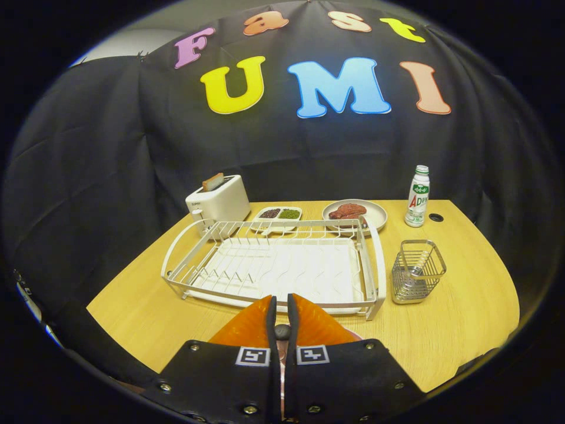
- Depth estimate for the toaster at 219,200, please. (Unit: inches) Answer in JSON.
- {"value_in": 21.3}
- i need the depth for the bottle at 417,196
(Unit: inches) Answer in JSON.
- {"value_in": 17.0}
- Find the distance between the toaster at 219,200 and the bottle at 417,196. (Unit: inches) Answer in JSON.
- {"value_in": 22.1}
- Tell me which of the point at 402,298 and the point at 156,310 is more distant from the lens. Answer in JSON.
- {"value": "point at 156,310"}
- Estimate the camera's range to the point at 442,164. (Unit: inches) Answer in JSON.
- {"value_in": 21.5}
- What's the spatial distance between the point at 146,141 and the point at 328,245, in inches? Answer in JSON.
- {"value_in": 39.8}
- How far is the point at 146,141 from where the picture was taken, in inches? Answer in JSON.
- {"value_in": 29.5}
